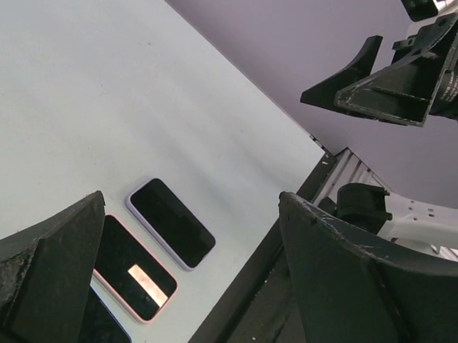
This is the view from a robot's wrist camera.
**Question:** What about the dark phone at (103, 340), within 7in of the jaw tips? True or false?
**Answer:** False

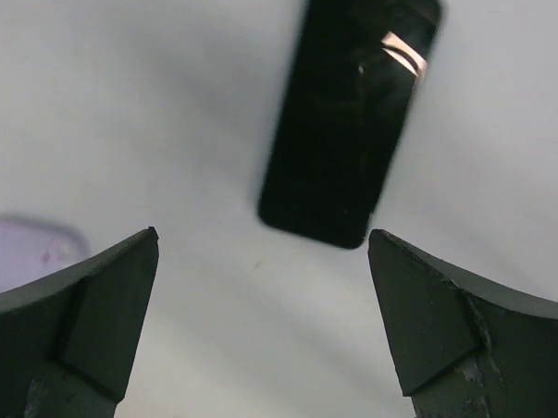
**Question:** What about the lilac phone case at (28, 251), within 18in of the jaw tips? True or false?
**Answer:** True

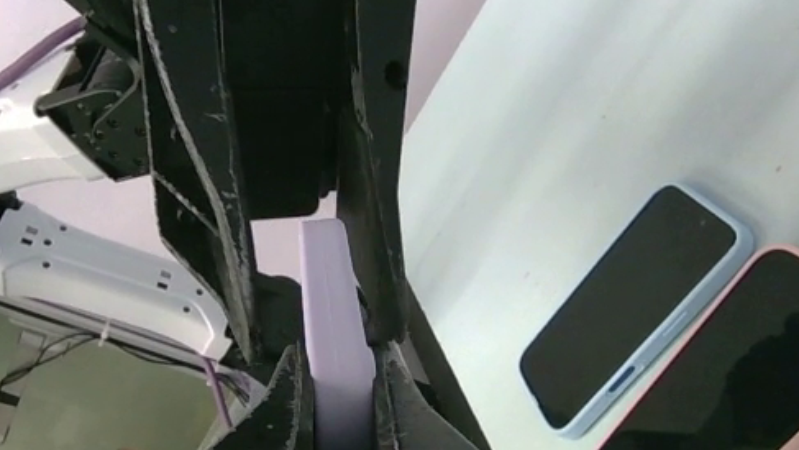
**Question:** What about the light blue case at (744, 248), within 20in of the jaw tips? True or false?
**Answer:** True

